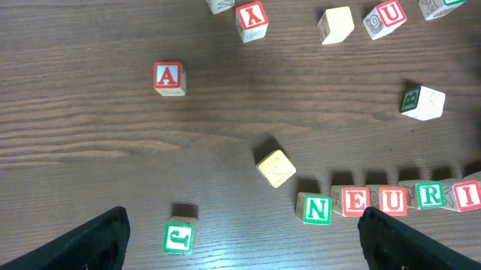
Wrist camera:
Suppose this photo were printed on window glass so it reads correctly from indoors. Seen from indoors, is the green-lettered cube at (313,205) to the left or right of the green block at (430,192)?
a: right b: left
b: left
Taking min over x of the image's centre point and the green-lettered cube at (313,205), which would be picked, the object or the centre?
a: the centre b: the object
a: the centre
If someone looks at this photo as it is, which side, right or left, should they search for the green block at (430,192)?
a: left b: right
b: right
